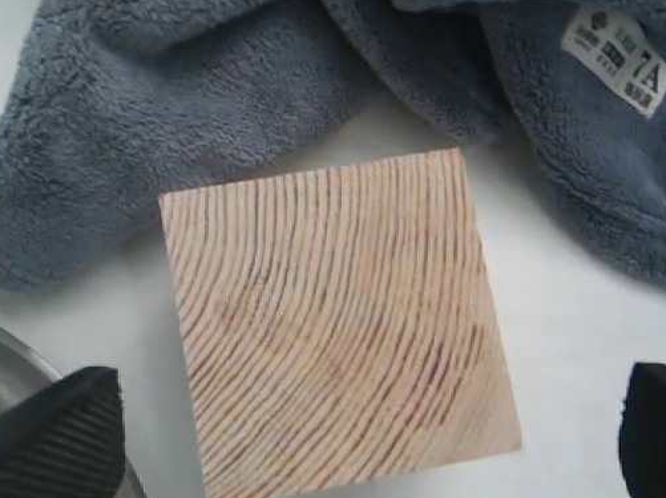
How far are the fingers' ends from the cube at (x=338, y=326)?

About 4.6 centimeters.

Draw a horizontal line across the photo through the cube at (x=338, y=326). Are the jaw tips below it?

Yes.

